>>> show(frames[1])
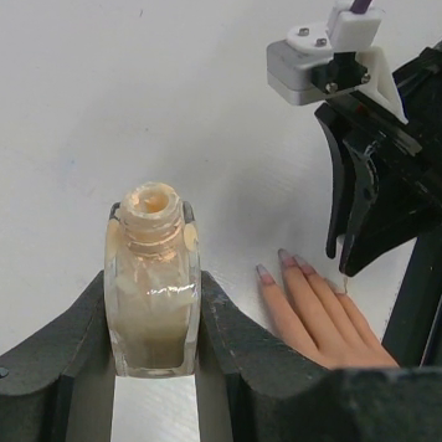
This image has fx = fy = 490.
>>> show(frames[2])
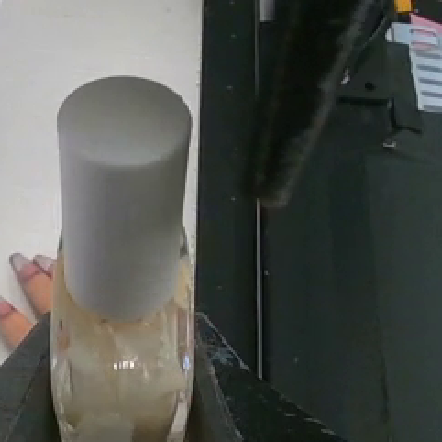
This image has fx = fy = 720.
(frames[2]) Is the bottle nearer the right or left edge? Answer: left
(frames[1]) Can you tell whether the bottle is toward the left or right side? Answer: left
